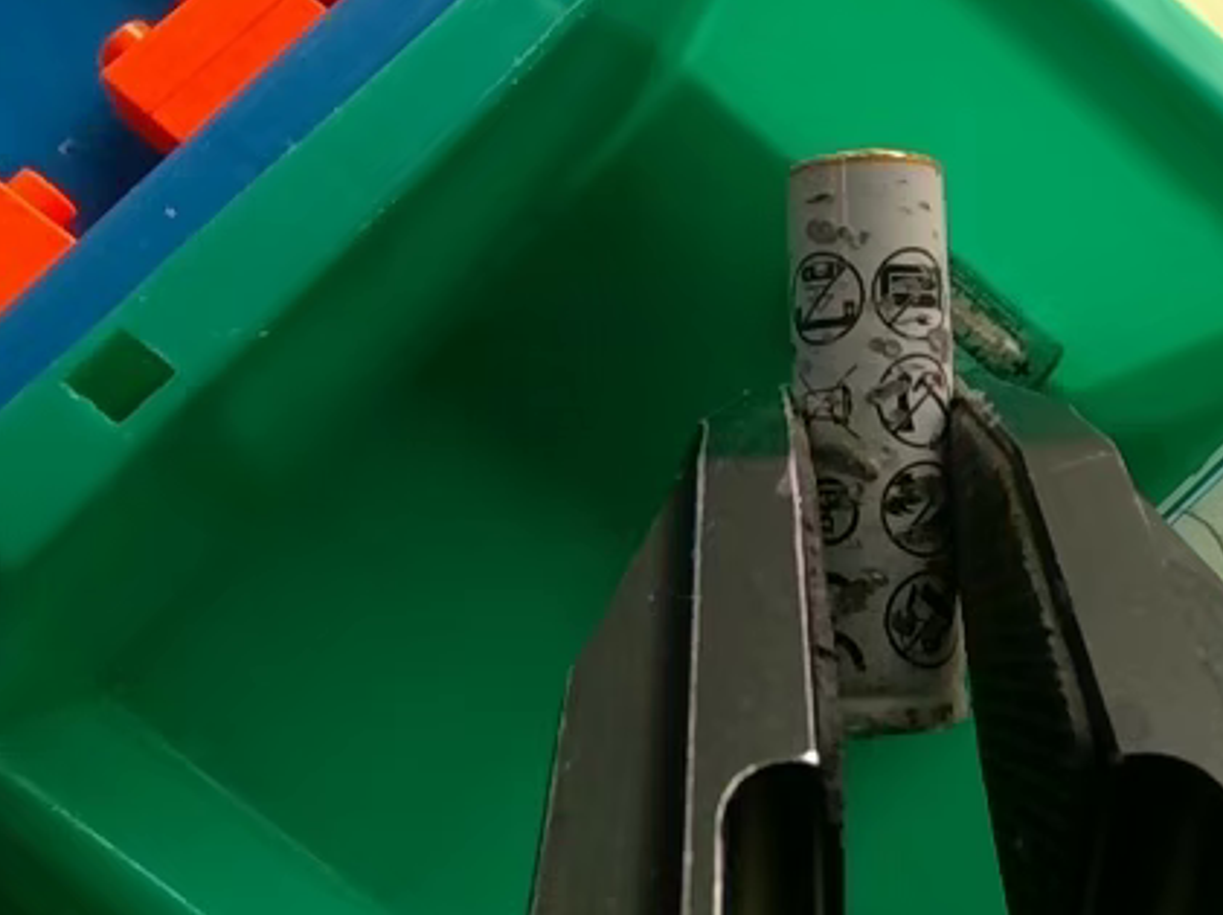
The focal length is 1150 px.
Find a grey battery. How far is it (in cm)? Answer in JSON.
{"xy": [867, 341], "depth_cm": 9.8}
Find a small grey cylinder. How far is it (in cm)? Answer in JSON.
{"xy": [1000, 326], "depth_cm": 19.4}
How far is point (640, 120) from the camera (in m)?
0.193
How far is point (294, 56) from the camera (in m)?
0.125
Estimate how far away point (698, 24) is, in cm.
18.5
